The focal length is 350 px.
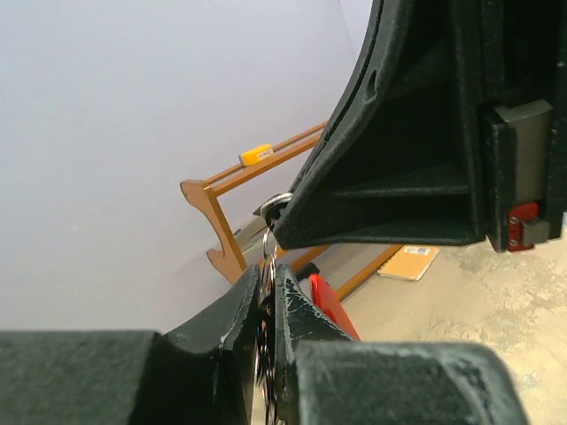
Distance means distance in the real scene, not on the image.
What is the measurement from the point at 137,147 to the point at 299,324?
23.55 inches

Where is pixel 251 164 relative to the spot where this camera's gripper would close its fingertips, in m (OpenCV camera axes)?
(-0.051, -0.107, 0.404)

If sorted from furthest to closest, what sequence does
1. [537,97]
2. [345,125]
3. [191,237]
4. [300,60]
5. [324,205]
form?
[300,60] > [191,237] > [324,205] > [345,125] > [537,97]

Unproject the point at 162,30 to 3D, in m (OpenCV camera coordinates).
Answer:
(-0.221, -0.327, 0.603)

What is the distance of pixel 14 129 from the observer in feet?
1.666

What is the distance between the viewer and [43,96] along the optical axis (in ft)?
1.714

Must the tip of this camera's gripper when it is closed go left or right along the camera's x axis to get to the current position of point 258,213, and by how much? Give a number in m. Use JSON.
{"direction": "left", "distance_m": 0.044}

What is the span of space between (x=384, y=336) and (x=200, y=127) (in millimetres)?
490

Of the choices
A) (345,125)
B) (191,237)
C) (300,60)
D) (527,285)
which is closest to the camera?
(345,125)

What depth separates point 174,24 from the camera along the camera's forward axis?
613mm

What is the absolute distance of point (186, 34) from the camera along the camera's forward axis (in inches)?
24.61

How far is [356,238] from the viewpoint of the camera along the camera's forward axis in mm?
140

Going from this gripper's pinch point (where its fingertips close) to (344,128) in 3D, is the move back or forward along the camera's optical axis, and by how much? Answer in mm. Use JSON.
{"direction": "back", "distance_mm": 37}

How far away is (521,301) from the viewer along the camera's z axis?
1.596 feet

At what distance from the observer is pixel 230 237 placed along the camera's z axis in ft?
1.596

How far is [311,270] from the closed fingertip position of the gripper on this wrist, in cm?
51.4

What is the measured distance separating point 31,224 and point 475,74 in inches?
24.87

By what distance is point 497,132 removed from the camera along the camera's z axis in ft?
0.278

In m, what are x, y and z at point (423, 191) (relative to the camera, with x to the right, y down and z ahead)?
(0.045, -0.008, 0.114)

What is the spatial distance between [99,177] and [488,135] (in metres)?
0.611

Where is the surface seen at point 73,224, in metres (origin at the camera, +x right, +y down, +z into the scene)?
(-0.351, 0.015, 0.560)

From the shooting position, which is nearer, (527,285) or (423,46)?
(423,46)

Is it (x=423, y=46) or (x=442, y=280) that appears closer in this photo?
(x=423, y=46)

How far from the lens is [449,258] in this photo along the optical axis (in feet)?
2.081

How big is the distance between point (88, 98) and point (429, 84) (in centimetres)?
60.6

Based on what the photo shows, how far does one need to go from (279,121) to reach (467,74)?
69.0cm

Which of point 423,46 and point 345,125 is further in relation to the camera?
point 345,125
